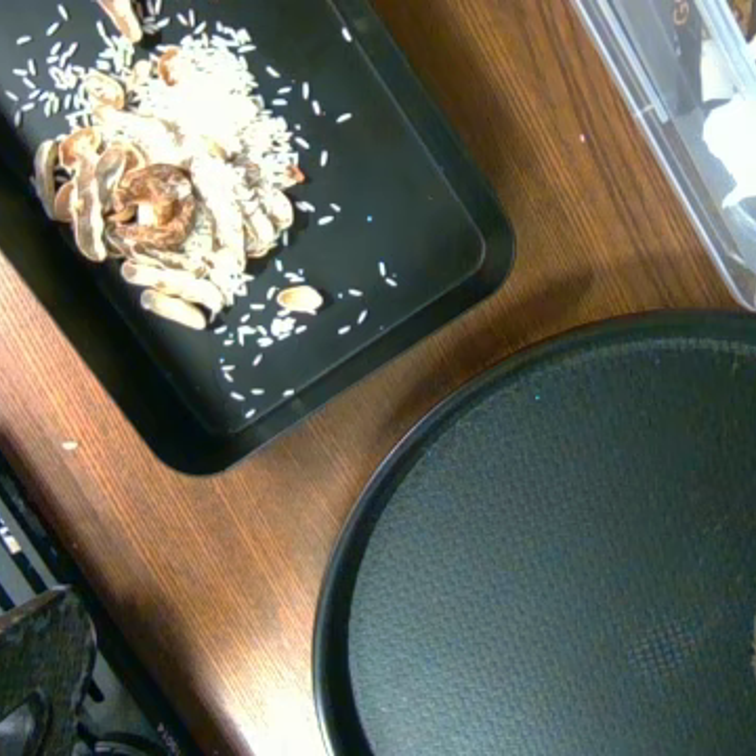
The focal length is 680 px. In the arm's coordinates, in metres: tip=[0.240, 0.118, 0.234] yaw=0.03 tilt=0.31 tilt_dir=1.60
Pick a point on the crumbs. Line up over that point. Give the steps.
Crumbs: at (164, 190)
Spot straight below the gripper: (426, 374)
Error right in the image ≈ -0.118 m
Error up in the image ≈ 0.086 m
Image right, in the arm's axes = (cos(yaw), sin(yaw)) = (cos(0.03), sin(0.03)) = (1.000, 0.030)
Image up, in the arm's axes = (-sin(yaw), cos(yaw)) = (-0.030, 1.000)
Move = error right · image right + error up · image up = -0.118 · (1.000, 0.030) + 0.086 · (-0.030, 1.000) = (-0.121, 0.082) m
Target = tip + move = (0.240, 0.118) + (-0.121, 0.082) = (0.119, 0.200) m
Distance to move = √((-0.121)² + 0.082²) = 0.146 m
Lined up before moving (within 0.02 m)? 0.146 ≥ 0.02, so no
